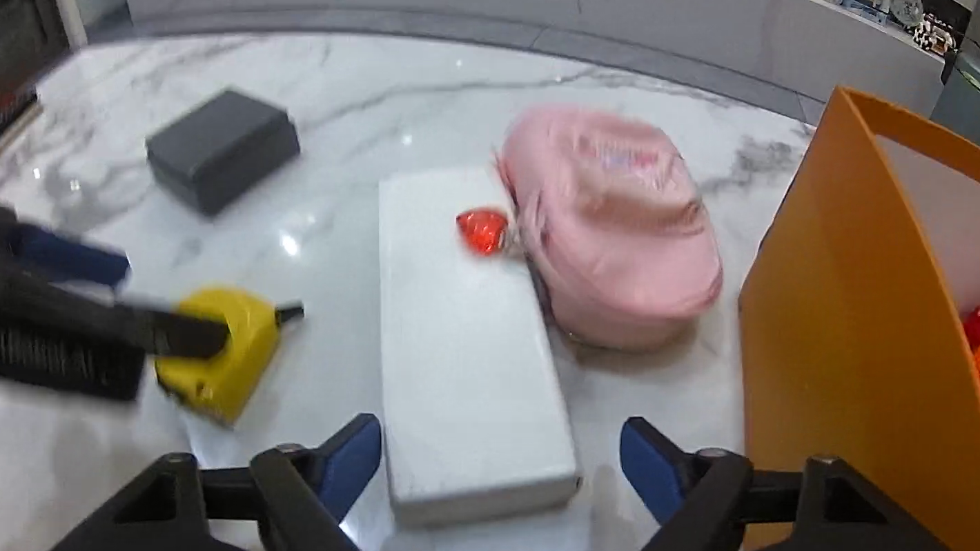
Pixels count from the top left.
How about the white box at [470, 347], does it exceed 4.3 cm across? yes
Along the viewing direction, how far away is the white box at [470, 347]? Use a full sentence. In this image, the depth of the white box at [470, 347] is roughly 16.9 cm.
